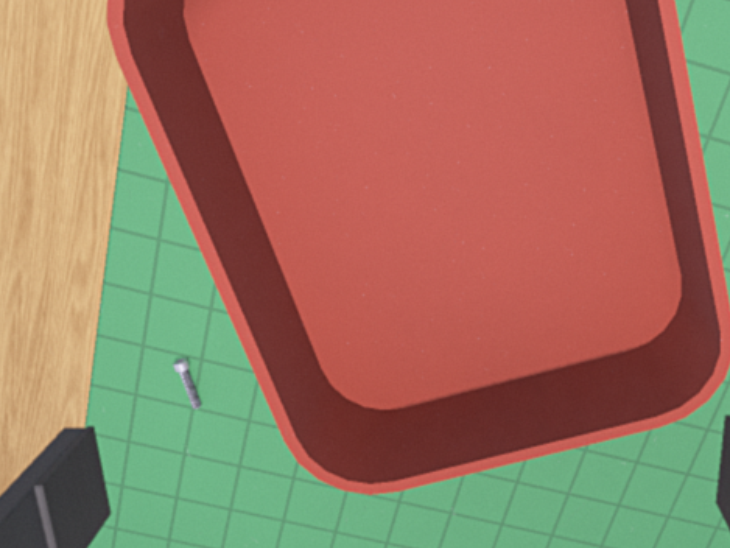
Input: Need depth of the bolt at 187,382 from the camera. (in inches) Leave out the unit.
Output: 19.5
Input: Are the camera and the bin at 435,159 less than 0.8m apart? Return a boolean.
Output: True
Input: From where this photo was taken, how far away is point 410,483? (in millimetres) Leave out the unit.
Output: 420
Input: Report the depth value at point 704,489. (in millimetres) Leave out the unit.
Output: 490
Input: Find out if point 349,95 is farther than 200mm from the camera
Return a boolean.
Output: True
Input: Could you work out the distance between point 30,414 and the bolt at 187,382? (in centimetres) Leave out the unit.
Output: 92.3
